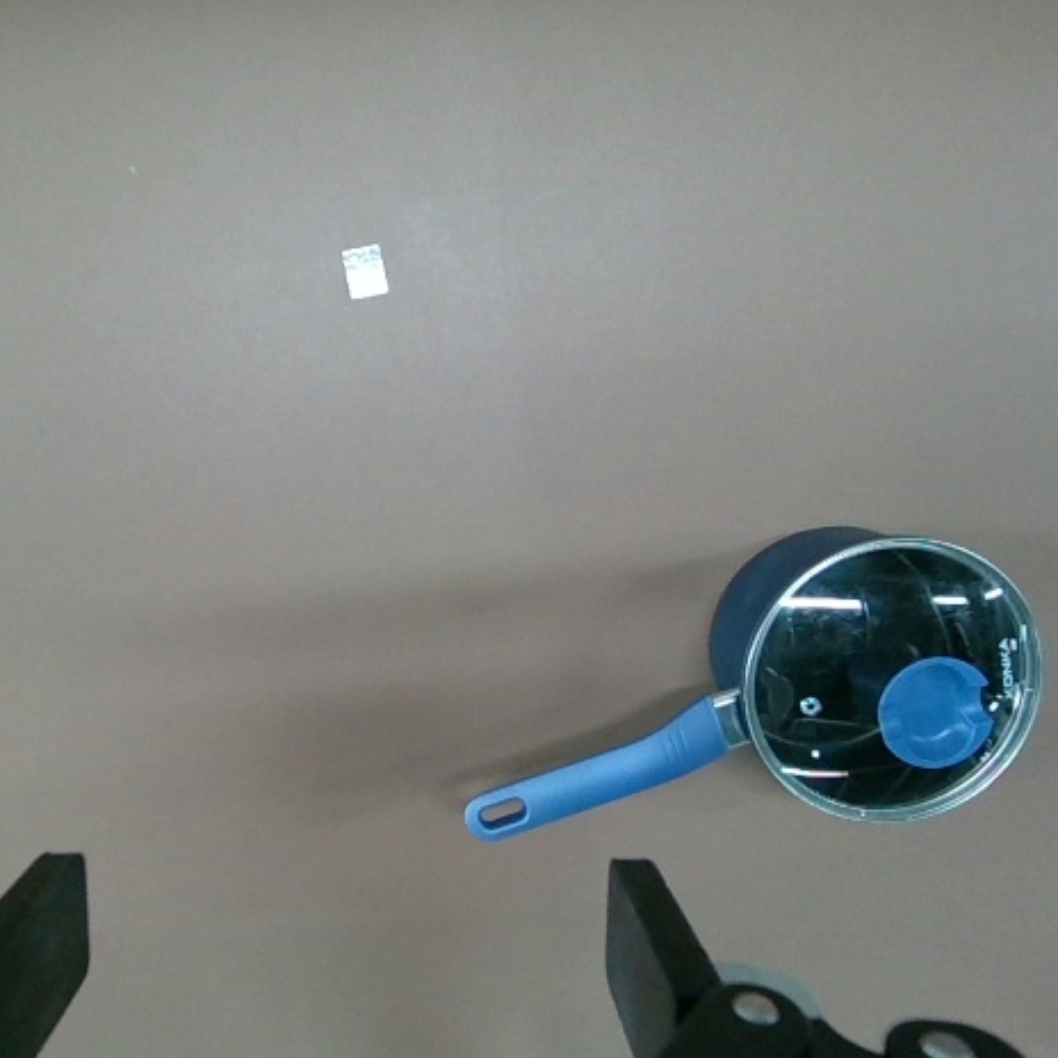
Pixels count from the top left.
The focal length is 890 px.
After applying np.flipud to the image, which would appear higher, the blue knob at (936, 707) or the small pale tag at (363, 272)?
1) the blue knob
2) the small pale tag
1
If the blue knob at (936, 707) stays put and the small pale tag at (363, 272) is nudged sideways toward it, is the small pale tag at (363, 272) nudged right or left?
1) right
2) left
1
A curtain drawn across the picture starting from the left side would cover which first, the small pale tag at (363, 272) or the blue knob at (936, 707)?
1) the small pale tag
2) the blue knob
1
